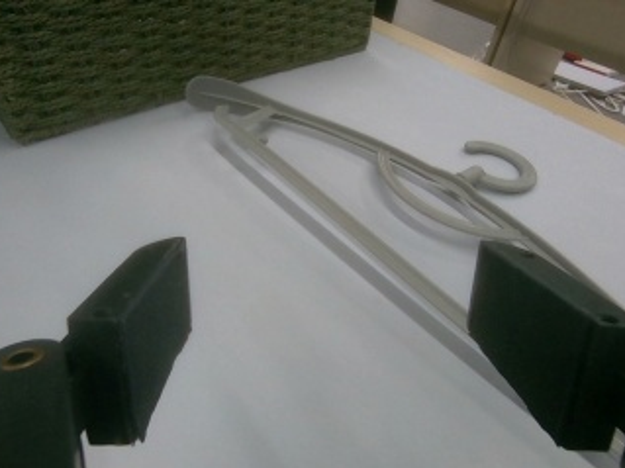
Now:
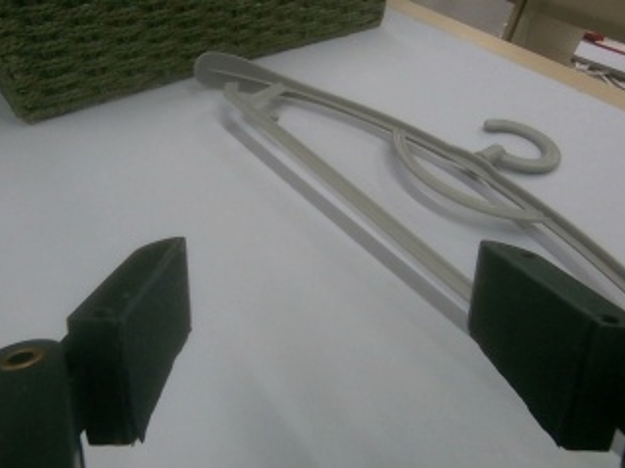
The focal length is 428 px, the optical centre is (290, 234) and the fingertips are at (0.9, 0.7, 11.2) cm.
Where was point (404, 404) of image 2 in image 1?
[390, 415]
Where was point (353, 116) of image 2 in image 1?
[339, 138]
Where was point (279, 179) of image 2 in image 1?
[268, 199]
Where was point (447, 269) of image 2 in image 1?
[429, 286]
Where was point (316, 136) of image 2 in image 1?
[303, 157]
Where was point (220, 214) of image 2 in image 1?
[211, 233]
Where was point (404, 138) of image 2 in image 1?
[388, 159]
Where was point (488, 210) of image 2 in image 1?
[469, 229]
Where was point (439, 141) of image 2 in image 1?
[422, 163]
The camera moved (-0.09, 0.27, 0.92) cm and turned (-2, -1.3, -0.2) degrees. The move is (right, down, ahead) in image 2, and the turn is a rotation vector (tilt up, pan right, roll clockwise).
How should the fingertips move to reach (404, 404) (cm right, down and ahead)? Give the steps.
In image 1: (390, 415)
Lens distortion: small
With the camera's turn undone = (390, 415) rotated by (2, 1.3, 0.2) degrees = (398, 399)
Shift in x = 398 − 404 = -6 px, too small to triangulate
Depth ≈ 18.3 cm
Right of the camera = (x − centre x) × depth ÷ focal length = (404 − 290) × 18.3 ÷ 428 = 4.9 cm
Down from the camera = (y − centre y) × depth ÷ focal length = (404 − 234) × 18.3 ÷ 428 = 7.3 cm
From the fingertips = (right, down, depth) − fingertips = (4.9, 7.3, 18.3) − (0.9, 0.7, 11.2) = (4.0, 6.6, 7.1) cm
Would the fingertips close on that exact spot? no
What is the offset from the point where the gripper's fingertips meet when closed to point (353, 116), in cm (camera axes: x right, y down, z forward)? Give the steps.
In image 1: (339, 138)
Lens distortion: small
With the camera's turn undone = (339, 138) rotated by (2, 1.3, 0.2) degrees = (350, 122)
Shift in y = 122 − 116 = 6 px, too small to triangulate
Depth ≈ 32.9 cm
Right of the camera = (x − centre x) × depth ÷ focal length = (353 − 290) × 32.9 ÷ 428 = 4.8 cm
Down from the camera = (y − centre y) × depth ÷ focal length = (116 − 234) × 32.9 ÷ 428 = -9.1 cm
From the fingertips = (right, down, depth) − fingertips = (4.8, -9.1, 32.9) − (0.9, 0.7, 11.2) = (3.9, -9.8, 21.7) cm
Would the fingertips close on that exact spot? no
